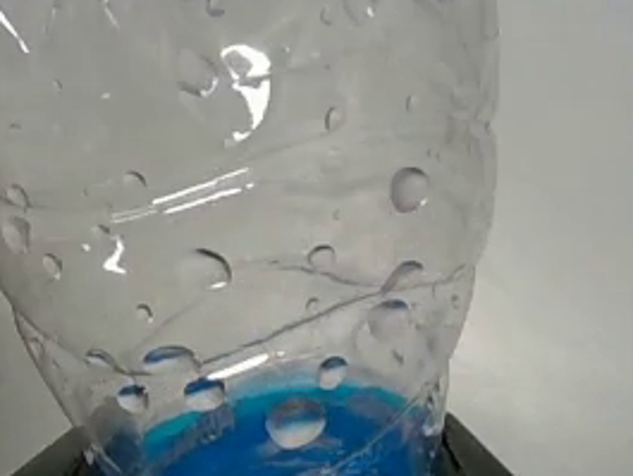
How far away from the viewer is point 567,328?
37.7 centimetres

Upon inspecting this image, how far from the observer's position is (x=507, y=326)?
0.38m

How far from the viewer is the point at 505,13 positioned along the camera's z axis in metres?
0.42

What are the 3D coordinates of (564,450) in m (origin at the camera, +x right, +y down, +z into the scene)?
(0.099, 0.084, 0.364)

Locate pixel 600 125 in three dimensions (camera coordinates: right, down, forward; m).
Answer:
(0.119, -0.046, 0.397)

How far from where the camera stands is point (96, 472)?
0.375 ft

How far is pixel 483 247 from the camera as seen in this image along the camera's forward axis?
1.271 ft

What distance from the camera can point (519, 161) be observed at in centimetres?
39.8

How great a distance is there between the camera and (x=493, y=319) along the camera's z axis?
1.255 feet

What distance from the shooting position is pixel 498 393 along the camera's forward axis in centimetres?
37.4

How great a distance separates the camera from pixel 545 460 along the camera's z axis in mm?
365
